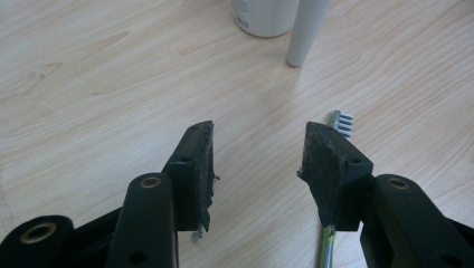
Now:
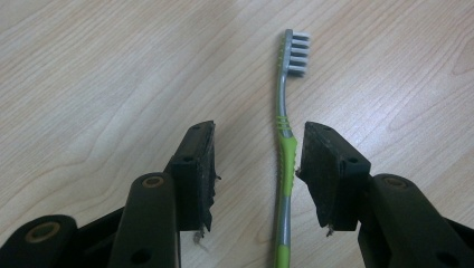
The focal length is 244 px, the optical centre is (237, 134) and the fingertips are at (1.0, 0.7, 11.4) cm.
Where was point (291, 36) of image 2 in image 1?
[339, 115]
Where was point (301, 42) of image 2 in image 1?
[346, 120]
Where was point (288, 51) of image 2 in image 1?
[337, 125]
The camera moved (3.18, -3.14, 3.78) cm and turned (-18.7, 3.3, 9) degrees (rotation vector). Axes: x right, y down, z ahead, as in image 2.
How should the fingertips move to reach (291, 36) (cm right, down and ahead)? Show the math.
In image 1: (339, 115)
Lens distortion: small
Corrected for the turn = (339, 115) rotated by (18.7, -3.3, -9) degrees = (320, 15)
Disparity in x = 320 - 291 = 29 px
Pixels from centre = 320 - 237 = 83 px
Depth = (focal length * move right - pixels from centre * move ahead) / disparity = (244 * 3.18 - 83 * 3.78) / 29 = (775.92 - 313.74) / 29 = 462.18 / 29 = 15.9 cm
Right of the camera = (x - centre x) * depth / focal length = (291 - 237) * 15.9 / 244 = 3.5 cm
Down from the camera = (y - centre y) * depth / focal length = (36 - 134) * 15.9 / 244 = -6.4 cm
Offset = (right, down, depth) - fingertips = (3.5, -6.4, 15.9) - (1.0, 0.7, 11.4) = (2.5, -7.1, 4.5) cm
Between the fingers? no
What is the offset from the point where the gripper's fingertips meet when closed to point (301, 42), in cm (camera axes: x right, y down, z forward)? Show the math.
In image 1: (346, 120)
Lens distortion: small
Corrected for the turn = (346, 120) rotated by (18.7, -3.3, -9) degrees = (328, 20)
Disparity in x = 328 - 301 = 27 px
Pixels from centre = 328 - 237 = 91 px
Depth = (focal length * move right - pixels from centre * move ahead) / disparity = (244 * 3.18 - 91 * 3.78) / 27 = (775.92 - 343.98) / 27 = 431.94 / 27 = 16.0 cm
Right of the camera = (x - centre x) * depth / focal length = (301 - 237) * 16.0 / 244 = 4.2 cm
Down from the camera = (y - centre y) * depth / focal length = (42 - 134) * 16.0 / 244 = -6.0 cm
Offset = (right, down, depth) - fingertips = (4.2, -6.0, 16.0) - (1.0, 0.7, 11.4) = (3.2, -6.7, 4.6) cm
Between the fingers? no
